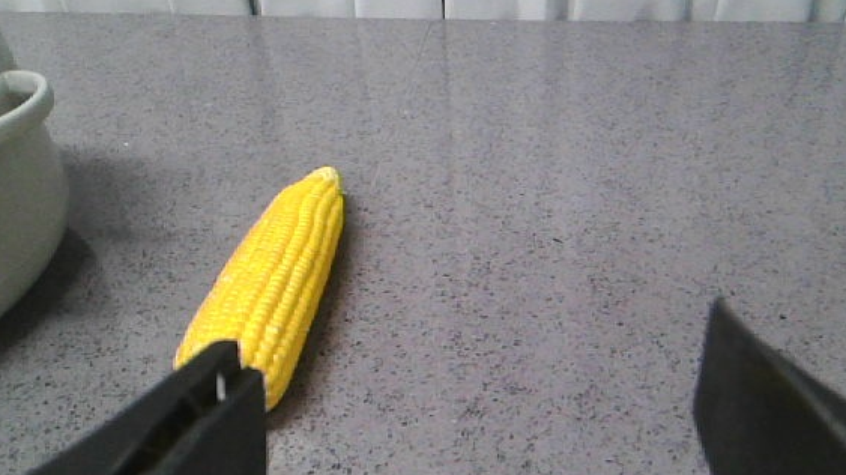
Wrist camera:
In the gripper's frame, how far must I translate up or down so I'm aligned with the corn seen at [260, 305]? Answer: Down: 9.7 cm
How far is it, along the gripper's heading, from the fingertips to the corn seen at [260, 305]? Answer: ~19.4 cm
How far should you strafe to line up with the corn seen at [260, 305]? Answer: Left: 9.5 cm
